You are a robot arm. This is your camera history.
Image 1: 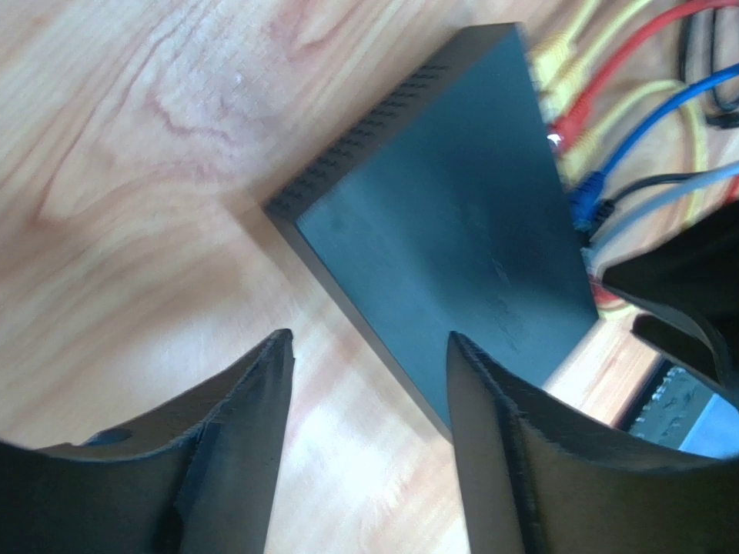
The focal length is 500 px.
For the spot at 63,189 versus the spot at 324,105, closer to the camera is the spot at 63,189.
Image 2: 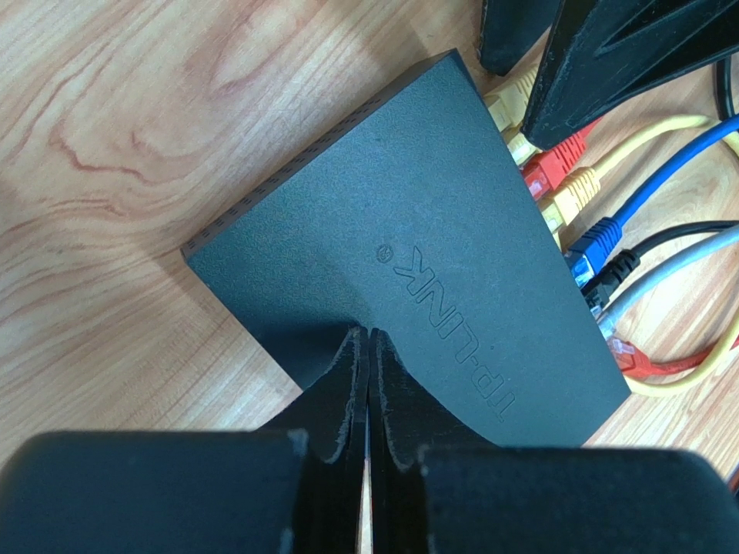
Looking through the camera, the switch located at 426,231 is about 16 cm away.
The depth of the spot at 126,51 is 14 cm.
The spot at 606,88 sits 14 cm from the camera.
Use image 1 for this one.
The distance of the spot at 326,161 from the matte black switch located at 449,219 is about 5 cm.
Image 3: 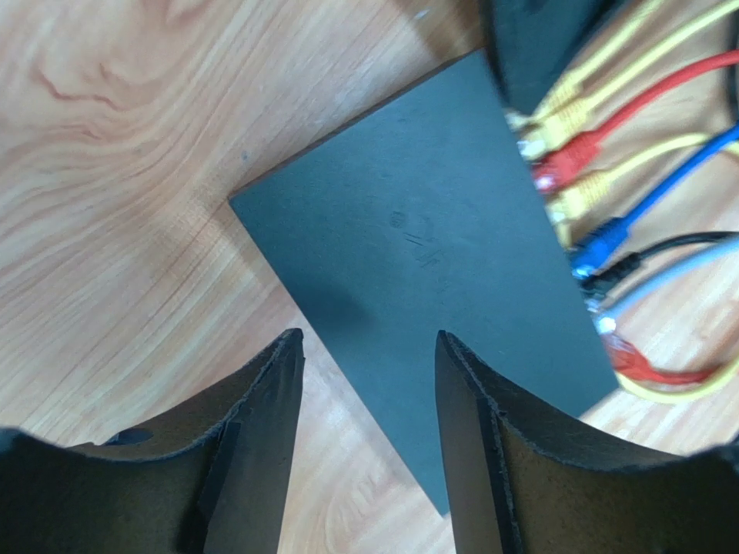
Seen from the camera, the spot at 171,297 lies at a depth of 18 cm.
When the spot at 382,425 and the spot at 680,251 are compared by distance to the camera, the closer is the spot at 382,425.
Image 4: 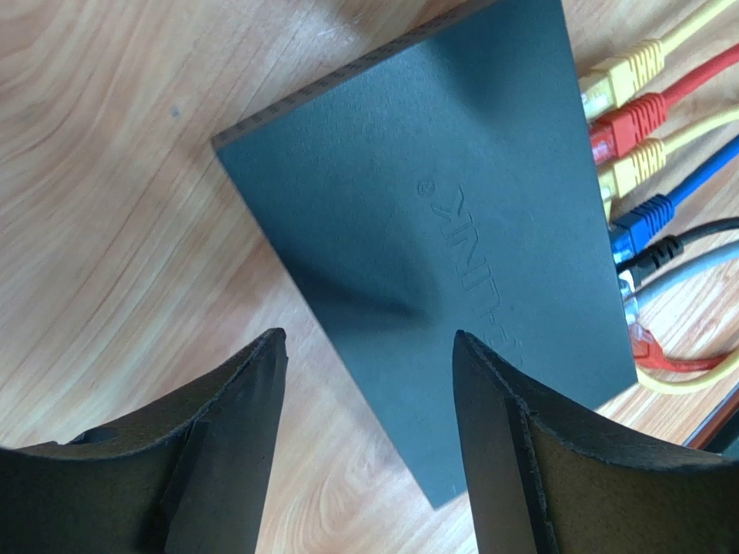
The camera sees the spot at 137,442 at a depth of 7 cm.
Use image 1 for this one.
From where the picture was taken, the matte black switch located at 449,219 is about 17 cm away.
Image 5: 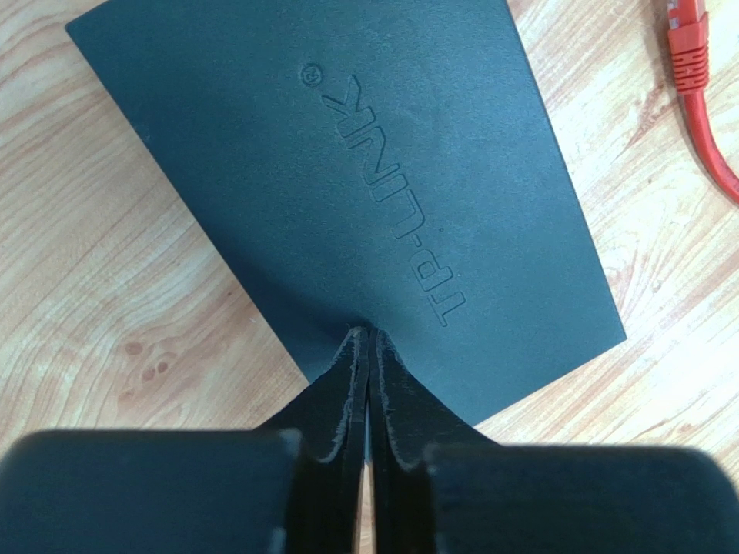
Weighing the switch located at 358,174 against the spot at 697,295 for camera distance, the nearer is the switch located at 358,174.
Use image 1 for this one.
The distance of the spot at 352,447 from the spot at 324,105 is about 14 cm.
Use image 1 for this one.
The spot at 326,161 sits 16 cm from the camera.
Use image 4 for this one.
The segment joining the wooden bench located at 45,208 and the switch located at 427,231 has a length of 11 cm.
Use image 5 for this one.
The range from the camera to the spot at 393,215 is 14 cm.
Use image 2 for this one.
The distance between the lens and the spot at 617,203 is 22 cm.
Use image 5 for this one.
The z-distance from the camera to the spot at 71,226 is 15 cm.
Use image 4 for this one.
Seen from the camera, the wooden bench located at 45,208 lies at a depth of 13 cm.
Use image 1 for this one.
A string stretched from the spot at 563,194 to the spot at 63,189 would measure 18 cm.
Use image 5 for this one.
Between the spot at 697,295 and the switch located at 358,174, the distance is 16 cm.
